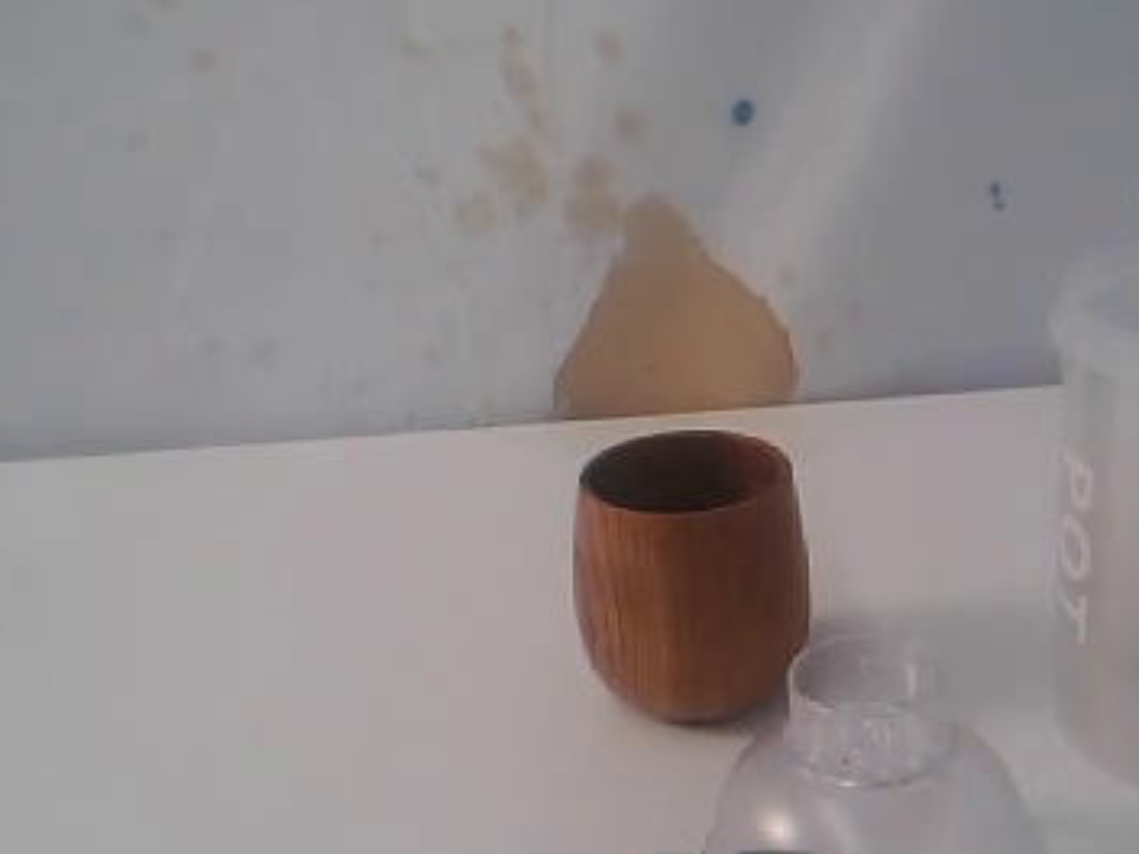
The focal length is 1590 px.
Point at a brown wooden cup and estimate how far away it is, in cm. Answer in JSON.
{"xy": [694, 609], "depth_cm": 47.4}
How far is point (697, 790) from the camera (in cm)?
46.3
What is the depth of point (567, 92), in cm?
64.2
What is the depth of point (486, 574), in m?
0.586
